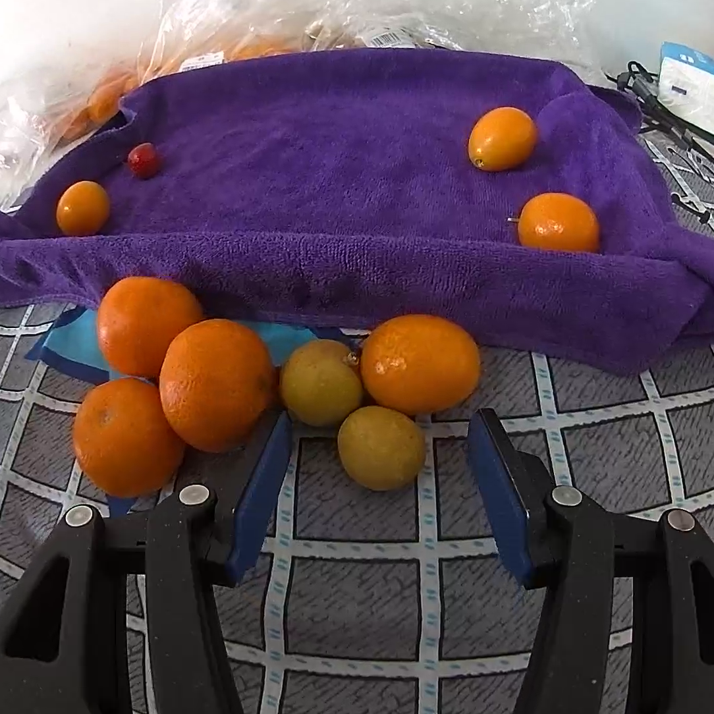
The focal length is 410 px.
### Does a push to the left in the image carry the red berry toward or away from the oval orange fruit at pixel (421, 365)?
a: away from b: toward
a

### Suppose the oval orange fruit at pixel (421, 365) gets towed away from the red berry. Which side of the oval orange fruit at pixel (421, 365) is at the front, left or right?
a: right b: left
a

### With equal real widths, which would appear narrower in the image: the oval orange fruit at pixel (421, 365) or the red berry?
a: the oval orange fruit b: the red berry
b

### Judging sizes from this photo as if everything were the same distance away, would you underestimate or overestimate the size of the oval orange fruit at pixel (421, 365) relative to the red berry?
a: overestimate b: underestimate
a

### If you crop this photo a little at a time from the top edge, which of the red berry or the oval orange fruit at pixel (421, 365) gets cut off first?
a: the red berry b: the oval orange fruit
a

